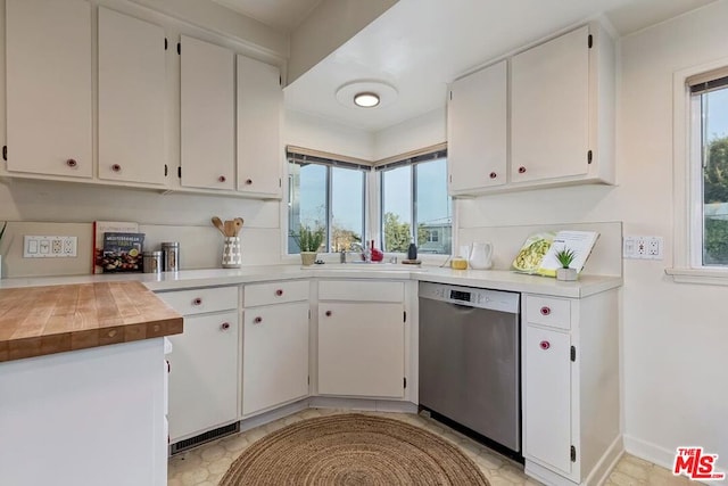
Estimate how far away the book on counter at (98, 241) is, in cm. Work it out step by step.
Edges: (99, 220), (99, 273)
Actual span ≈ 29.9 cm
Apparent span = 273 − 220 = 53 px
Focal length ≈ 350 px
Distance = focal length × actual span ÷ apparent span = 350 × 29.9 ÷ 53 = 197.5 cm
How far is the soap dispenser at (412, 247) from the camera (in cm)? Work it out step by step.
Edges: (412, 237), (412, 261)
Actual span ≈ 19.7 cm
Apparent span = 261 − 237 = 24 px
Distance = focal length × actual span ÷ apparent span = 350 × 19.7 ÷ 24 = 287.3 cm
